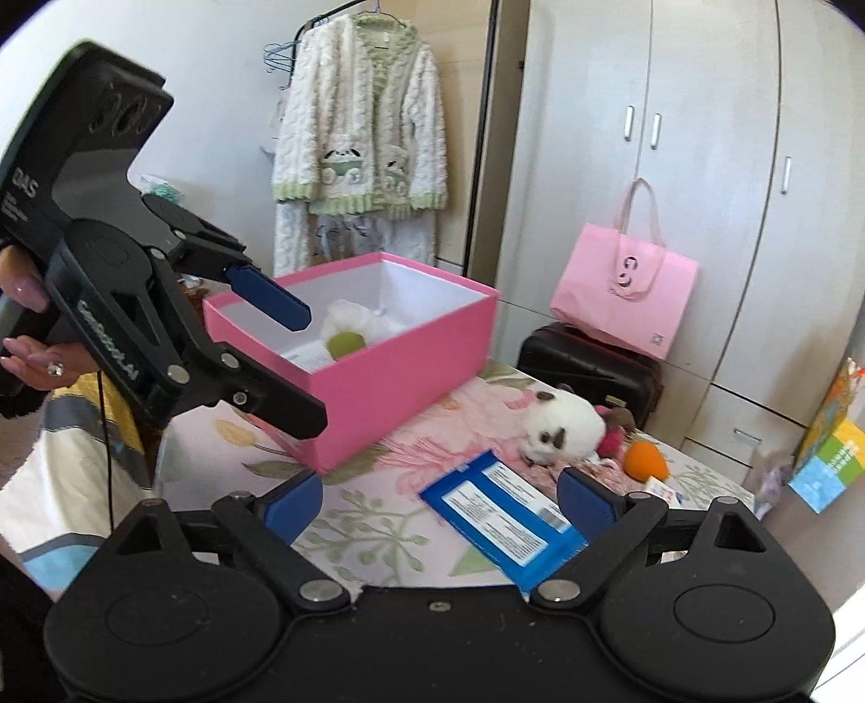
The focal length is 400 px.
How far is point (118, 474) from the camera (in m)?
0.705
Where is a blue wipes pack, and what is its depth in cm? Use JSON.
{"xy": [518, 528], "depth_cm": 29.6}
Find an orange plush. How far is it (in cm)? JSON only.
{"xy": [644, 462], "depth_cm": 36.8}
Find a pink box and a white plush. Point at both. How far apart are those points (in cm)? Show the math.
Pink box: at (383, 384), depth ≈ 36.1 cm
White plush: at (563, 425), depth ≈ 35.2 cm
Gap across the image ≈ 16.6 cm
Depth gap = 36.1 - 35.2 = 0.9 cm
Distance = sqrt(gap across the image^2 + depth gap^2) = sqrt(16.6^2 + 0.9^2) = 16.6 cm
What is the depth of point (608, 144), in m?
0.833
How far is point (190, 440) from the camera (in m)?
0.354
